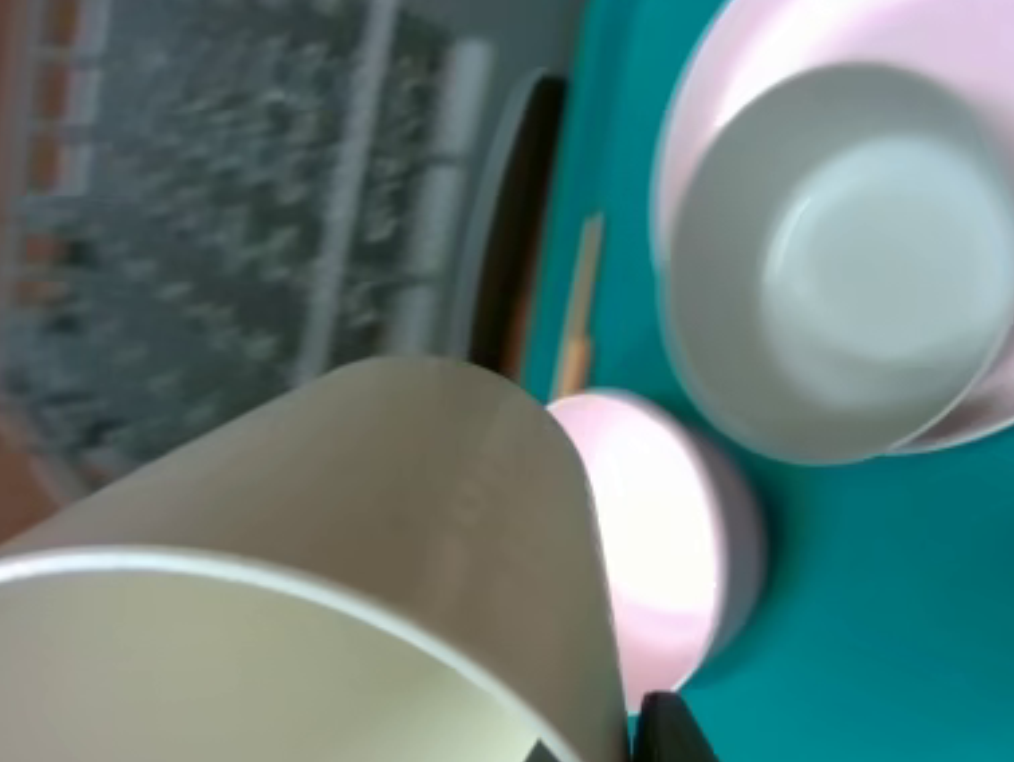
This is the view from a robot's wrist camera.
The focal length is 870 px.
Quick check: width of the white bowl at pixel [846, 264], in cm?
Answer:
12.3 cm
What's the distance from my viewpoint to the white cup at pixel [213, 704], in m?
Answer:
0.116 m
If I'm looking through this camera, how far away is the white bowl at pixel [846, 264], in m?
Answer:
0.304 m
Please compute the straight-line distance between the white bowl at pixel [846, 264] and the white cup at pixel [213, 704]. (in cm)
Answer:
24.8 cm
